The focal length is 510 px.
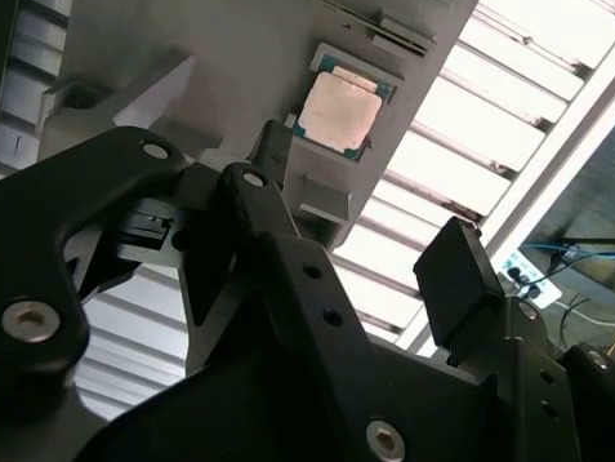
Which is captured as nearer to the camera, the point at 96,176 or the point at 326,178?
the point at 96,176

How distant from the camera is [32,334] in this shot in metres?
0.063

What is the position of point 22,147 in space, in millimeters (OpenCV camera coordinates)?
(-198, -58, 362)

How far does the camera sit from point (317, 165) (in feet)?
1.140

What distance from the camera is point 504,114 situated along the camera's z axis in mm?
329

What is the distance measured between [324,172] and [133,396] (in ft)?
0.964

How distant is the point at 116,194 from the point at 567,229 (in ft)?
4.591

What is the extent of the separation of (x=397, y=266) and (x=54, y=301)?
343 millimetres

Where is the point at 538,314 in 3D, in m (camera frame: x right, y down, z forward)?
(0.056, 0.020, 0.122)

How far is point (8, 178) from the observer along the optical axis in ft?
0.275

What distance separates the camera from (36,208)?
0.081 metres

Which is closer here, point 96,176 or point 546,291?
point 96,176

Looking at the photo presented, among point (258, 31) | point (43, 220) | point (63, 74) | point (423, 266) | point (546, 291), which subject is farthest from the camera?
point (546, 291)

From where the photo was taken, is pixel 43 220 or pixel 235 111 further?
pixel 235 111

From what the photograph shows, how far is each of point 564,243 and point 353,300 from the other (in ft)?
3.514

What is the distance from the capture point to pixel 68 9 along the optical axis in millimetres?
313

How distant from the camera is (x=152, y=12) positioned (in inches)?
12.00

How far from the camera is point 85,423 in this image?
0.064 metres

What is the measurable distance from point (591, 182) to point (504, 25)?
3.597 feet

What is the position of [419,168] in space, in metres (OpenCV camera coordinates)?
(0.078, -0.044, 0.351)

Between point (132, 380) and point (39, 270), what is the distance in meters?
0.442

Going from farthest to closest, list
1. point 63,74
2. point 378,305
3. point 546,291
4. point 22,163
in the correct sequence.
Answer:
point 546,291
point 378,305
point 22,163
point 63,74

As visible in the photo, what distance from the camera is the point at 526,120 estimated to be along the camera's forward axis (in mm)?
332
